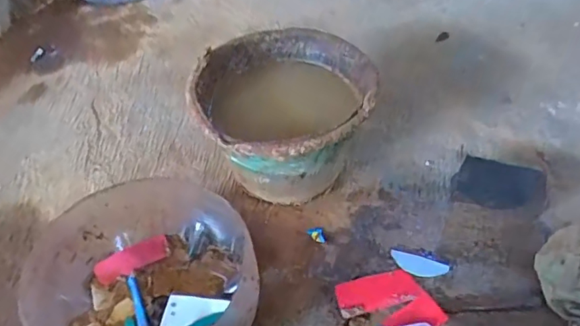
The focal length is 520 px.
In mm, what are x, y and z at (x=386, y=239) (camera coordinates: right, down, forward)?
(133, 105, 705)

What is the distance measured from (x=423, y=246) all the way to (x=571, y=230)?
0.615 ft

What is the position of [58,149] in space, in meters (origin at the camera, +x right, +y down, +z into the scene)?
(-0.376, -0.022, 0.867)

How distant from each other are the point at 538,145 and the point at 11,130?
86.5 centimetres

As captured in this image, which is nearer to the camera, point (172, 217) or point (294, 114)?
point (172, 217)

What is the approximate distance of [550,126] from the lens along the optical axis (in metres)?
0.866

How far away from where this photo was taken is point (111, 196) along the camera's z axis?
63.6 cm

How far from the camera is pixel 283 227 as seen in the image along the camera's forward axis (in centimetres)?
71.9

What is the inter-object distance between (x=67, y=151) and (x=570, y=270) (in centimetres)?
75.8

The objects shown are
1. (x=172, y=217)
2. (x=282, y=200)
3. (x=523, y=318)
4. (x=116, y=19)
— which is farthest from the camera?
(x=116, y=19)

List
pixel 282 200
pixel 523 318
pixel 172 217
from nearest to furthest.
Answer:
pixel 523 318 → pixel 172 217 → pixel 282 200

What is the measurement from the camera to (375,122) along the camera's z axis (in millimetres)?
851

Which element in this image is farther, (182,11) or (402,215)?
(182,11)

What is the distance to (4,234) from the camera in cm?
74.7

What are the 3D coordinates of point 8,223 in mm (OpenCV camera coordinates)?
(-402, 87, 759)

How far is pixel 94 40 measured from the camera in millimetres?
1075

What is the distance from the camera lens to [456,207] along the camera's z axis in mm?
738

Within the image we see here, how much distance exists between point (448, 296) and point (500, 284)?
72 mm

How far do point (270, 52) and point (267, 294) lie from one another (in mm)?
367

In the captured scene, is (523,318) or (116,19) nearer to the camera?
(523,318)

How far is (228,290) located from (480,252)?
1.115 feet

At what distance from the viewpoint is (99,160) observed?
84.1cm

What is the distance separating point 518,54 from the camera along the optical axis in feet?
3.441
